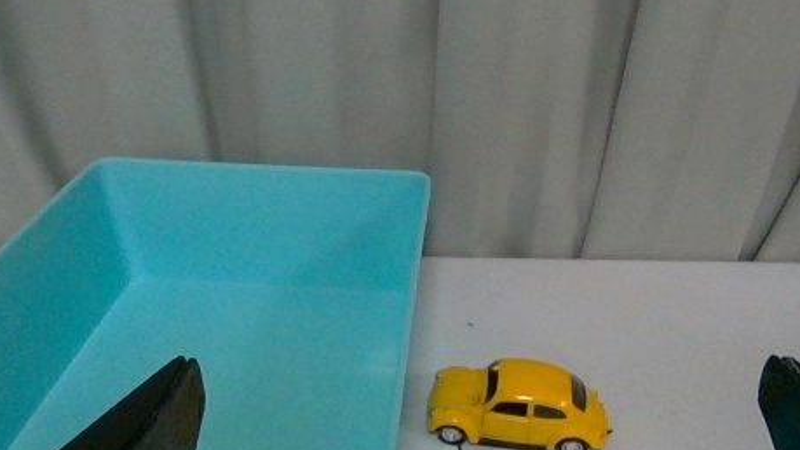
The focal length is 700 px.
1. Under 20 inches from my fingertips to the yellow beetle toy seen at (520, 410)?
yes
